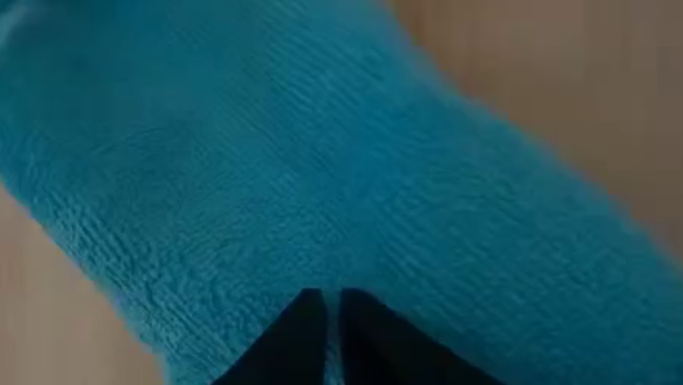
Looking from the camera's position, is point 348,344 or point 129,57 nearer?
point 348,344

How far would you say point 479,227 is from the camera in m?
0.108

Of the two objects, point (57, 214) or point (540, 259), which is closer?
point (540, 259)

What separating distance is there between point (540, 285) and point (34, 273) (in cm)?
17.9

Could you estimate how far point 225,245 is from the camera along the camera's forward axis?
4.61 inches

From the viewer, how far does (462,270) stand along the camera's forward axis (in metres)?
0.106

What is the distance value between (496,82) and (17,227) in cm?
18.3

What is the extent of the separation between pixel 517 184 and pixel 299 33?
0.064 m

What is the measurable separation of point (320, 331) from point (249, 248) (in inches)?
1.48

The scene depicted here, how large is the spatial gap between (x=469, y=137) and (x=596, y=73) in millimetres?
35

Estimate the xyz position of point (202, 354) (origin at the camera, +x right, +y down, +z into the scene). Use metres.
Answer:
(-0.032, 0.038, 0.111)

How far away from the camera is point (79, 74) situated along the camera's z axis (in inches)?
5.38

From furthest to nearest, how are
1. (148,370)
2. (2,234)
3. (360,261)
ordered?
(2,234)
(148,370)
(360,261)

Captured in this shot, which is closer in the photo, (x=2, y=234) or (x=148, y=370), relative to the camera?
(x=148, y=370)

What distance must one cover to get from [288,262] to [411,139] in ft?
0.130

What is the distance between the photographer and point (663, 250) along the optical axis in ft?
0.376

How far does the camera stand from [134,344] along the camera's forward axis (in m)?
0.161

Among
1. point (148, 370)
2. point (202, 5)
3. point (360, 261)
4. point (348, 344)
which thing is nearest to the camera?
point (348, 344)

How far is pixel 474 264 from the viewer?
0.106 metres

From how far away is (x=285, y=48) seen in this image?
12.8 centimetres

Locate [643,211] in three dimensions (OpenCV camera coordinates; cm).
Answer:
(6.7, 0.5, 11.7)

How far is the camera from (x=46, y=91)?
13.4cm

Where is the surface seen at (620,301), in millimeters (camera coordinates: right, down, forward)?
(53, 21, 99)
